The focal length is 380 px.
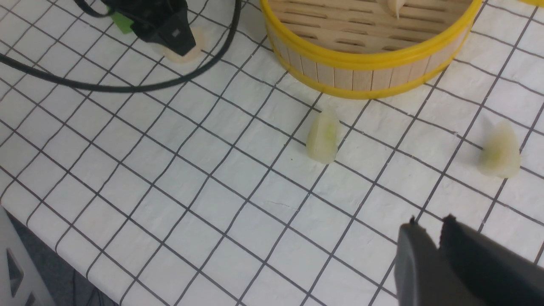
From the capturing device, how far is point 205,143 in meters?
0.412

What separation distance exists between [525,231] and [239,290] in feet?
0.833

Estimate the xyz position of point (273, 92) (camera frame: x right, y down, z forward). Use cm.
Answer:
(-0.7, -7.5, 42.1)

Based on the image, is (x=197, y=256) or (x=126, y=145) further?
(x=126, y=145)

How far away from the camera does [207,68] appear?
0.446 m

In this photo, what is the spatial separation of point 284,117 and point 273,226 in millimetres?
117

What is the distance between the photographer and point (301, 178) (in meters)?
0.380

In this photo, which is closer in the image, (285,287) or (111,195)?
(285,287)

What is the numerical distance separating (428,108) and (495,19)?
129 millimetres

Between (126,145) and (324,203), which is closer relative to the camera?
(324,203)

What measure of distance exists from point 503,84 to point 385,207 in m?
0.173

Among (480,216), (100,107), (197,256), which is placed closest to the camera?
(480,216)

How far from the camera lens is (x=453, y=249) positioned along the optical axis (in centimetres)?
9.7

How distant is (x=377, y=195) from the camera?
1.189ft

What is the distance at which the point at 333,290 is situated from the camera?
0.339 m

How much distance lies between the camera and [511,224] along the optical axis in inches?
13.18

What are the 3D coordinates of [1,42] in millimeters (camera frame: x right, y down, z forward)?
(-382, -162, 528)

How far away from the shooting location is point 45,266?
1.646ft

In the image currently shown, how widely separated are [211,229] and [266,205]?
0.058m

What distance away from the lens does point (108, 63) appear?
0.477m

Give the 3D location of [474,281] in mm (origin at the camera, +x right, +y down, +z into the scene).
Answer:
(43, 27, 86)

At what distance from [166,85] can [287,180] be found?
0.188 meters

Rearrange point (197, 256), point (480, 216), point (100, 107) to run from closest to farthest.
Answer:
point (480, 216) < point (197, 256) < point (100, 107)
